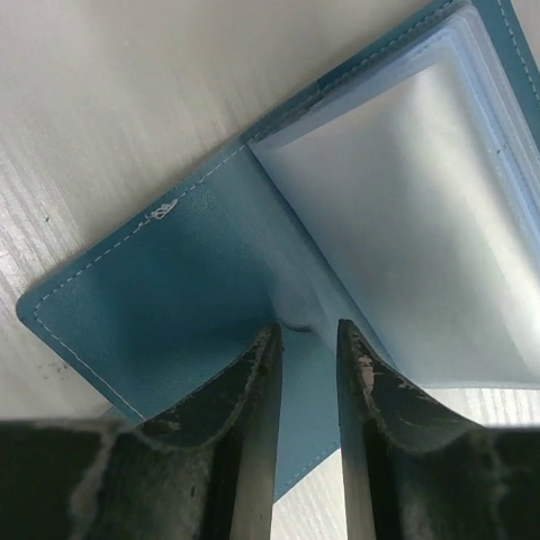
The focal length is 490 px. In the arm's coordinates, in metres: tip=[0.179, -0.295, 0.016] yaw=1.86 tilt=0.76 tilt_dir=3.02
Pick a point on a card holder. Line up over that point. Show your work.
Card holder: at (213, 267)
Spot straight below the gripper: (304, 328)
Error right in the image ≈ -0.027 m
Error up in the image ≈ 0.022 m
Image right, in the arm's axes = (cos(yaw), sin(yaw)) = (cos(1.86), sin(1.86)) = (-0.285, 0.958)
Image up, in the arm's axes = (-sin(yaw), cos(yaw)) = (-0.958, -0.285)
Move = error right × image right + error up × image up = -0.027 × (-0.285, 0.958) + 0.022 × (-0.958, -0.285) = (-0.013, -0.032) m
Target = tip + move = (0.179, -0.295) + (-0.013, -0.032) = (0.166, -0.327) m
Distance to move = √((-0.013)² + (-0.032)²) = 0.035 m
Already lined up (within 0.02 m)? 0.035 ≥ 0.02, so no
